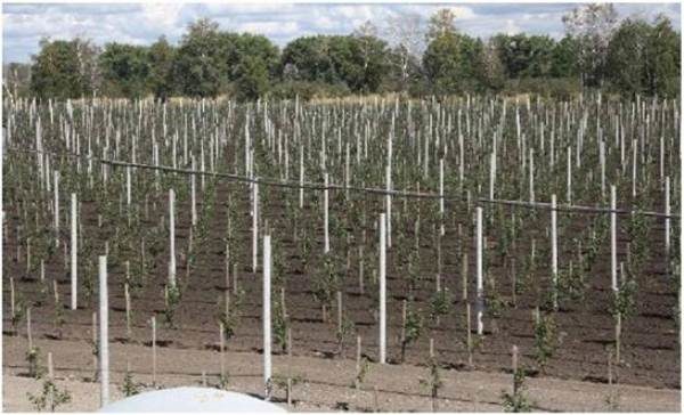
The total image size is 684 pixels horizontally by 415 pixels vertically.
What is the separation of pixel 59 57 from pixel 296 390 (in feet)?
132

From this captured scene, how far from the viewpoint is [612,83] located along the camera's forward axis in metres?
38.2

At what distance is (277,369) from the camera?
405 inches

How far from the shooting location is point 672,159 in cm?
2142

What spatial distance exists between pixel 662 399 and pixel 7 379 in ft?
15.9

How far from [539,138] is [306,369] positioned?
15231mm

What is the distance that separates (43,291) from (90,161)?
26.1 ft

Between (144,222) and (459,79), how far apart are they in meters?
28.0

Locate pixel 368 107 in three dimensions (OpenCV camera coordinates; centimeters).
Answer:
(69, -257, 3450)

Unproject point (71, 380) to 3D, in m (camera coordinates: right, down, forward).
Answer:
(-2.04, 1.30, 10.05)

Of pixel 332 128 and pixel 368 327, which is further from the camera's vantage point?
pixel 332 128

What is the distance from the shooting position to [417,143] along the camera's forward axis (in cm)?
2397

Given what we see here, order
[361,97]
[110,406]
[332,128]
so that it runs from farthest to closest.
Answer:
1. [361,97]
2. [332,128]
3. [110,406]

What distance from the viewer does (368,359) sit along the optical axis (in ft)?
35.3

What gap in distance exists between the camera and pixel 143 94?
1994 inches

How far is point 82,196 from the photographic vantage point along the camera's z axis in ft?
62.8

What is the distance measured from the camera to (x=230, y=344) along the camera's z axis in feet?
37.1

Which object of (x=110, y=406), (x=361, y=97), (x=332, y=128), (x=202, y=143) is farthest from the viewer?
(x=361, y=97)

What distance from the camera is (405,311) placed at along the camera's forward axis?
11.7 meters

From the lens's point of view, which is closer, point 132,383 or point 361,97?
point 132,383

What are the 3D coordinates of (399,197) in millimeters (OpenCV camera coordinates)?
(741, -125, 17203)

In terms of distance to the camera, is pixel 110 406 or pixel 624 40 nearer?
pixel 110 406

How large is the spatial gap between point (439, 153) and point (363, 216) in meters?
8.19
